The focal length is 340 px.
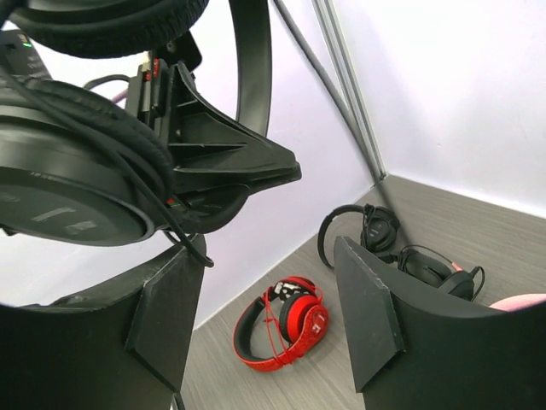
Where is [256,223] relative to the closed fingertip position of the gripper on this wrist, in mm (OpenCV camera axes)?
(-41, 28, 668)

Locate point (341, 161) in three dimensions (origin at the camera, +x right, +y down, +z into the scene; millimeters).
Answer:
(178, -115, 885)

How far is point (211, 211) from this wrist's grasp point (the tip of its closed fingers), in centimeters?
5.0

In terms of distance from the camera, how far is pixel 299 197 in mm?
855

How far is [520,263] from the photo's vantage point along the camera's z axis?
0.544 meters

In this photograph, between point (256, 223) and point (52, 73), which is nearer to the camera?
point (52, 73)

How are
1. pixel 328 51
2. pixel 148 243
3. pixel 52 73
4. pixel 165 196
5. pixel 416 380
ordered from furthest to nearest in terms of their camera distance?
pixel 328 51 > pixel 148 243 > pixel 52 73 > pixel 165 196 > pixel 416 380

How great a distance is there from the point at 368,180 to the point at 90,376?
0.940 meters

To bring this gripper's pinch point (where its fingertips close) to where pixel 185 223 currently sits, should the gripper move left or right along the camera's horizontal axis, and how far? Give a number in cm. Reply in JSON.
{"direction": "left", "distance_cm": 4.0}

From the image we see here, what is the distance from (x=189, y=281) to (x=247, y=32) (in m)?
0.167

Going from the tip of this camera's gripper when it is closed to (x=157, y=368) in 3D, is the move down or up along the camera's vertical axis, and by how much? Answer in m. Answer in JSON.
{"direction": "down", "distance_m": 0.028}

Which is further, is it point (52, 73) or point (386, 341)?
point (52, 73)

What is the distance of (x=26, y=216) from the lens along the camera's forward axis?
0.361 feet

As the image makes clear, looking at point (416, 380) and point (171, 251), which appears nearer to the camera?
point (416, 380)

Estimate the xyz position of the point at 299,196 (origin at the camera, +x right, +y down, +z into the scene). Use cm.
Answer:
(6.3, -2.0, 85.3)

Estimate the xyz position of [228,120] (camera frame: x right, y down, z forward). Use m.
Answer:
(-0.031, -0.056, 0.222)

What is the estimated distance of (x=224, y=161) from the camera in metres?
0.214

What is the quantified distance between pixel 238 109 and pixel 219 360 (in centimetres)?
57.3

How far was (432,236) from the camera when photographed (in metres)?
0.669

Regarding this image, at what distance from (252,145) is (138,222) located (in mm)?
116

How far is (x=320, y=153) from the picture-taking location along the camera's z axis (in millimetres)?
846

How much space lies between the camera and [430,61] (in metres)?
0.612

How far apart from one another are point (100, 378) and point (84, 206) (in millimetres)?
54

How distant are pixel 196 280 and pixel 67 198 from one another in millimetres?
59

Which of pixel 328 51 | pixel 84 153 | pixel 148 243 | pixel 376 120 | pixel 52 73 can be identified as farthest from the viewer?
pixel 376 120

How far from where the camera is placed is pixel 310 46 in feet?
2.467

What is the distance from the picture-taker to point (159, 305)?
9.4cm
